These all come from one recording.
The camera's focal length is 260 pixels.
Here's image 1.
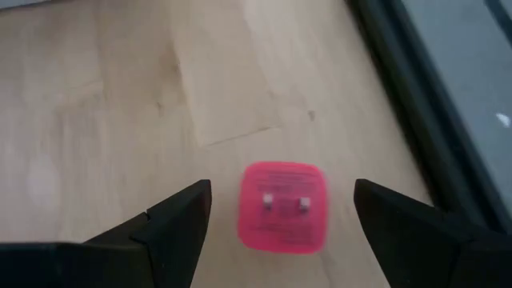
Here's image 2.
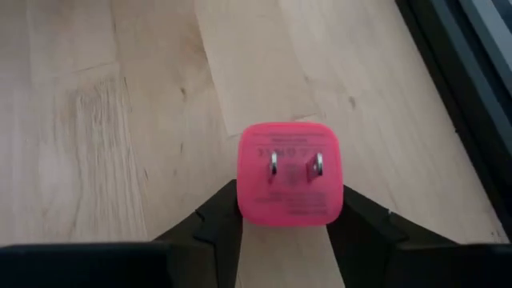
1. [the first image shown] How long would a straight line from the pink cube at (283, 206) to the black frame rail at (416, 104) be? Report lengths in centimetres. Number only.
9
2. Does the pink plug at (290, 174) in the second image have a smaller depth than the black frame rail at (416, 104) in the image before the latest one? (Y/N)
Y
